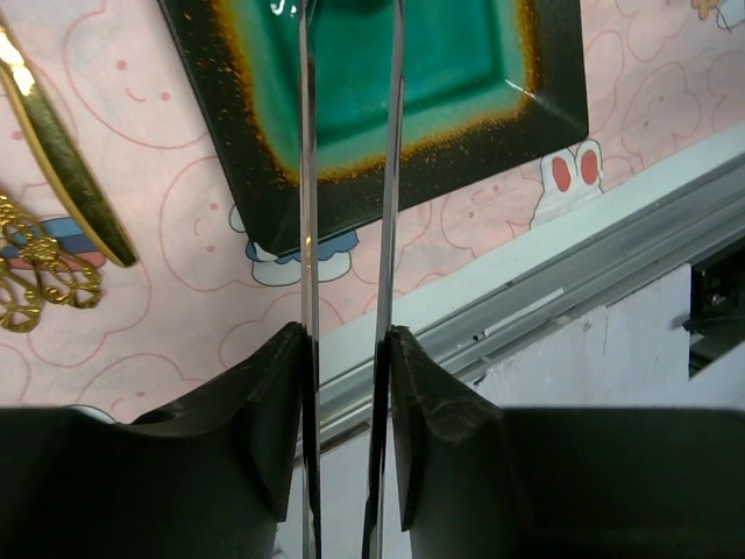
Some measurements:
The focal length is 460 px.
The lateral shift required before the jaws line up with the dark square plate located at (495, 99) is 77 millimeters right.
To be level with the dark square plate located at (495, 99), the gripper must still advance 157 millimeters.
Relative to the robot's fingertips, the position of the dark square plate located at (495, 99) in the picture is higher.
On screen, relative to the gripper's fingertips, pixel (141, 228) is higher.
